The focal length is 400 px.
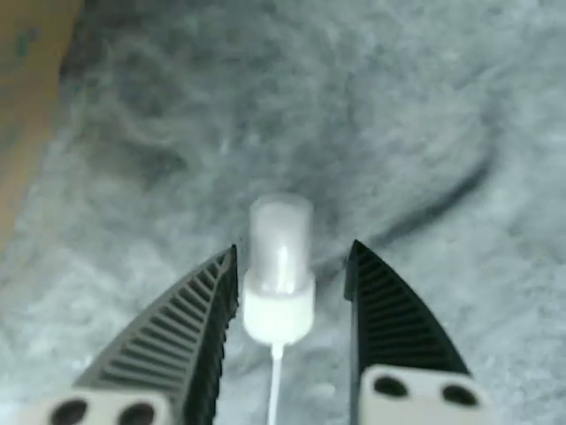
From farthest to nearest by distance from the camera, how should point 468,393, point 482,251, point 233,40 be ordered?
point 482,251 → point 233,40 → point 468,393

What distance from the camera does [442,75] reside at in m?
0.105

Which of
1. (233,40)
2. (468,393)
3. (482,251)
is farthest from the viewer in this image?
(482,251)

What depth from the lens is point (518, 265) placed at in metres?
0.141

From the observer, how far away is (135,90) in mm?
107

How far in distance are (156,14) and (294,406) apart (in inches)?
6.52

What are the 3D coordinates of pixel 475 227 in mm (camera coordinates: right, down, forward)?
(63, 4, 132)

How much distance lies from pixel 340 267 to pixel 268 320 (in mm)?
32

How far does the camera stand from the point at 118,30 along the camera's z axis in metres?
0.100

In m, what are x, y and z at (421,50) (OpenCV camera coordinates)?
(0.035, -0.043, 0.102)

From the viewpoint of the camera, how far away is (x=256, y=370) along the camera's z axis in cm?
16.9

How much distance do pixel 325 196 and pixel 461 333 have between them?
0.085m

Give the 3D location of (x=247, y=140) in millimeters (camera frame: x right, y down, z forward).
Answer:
(-10, -22, 115)

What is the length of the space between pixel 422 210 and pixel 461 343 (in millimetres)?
70

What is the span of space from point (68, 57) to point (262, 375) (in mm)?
137

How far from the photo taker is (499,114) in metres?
0.111

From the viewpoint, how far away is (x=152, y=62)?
0.103 m

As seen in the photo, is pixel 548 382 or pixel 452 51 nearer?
pixel 452 51

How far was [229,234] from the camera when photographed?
132mm

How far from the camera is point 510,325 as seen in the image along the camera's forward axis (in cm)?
15.7

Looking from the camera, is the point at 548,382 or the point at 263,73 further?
the point at 548,382

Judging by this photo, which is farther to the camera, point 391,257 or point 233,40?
point 391,257

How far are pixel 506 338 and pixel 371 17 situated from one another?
13.5cm
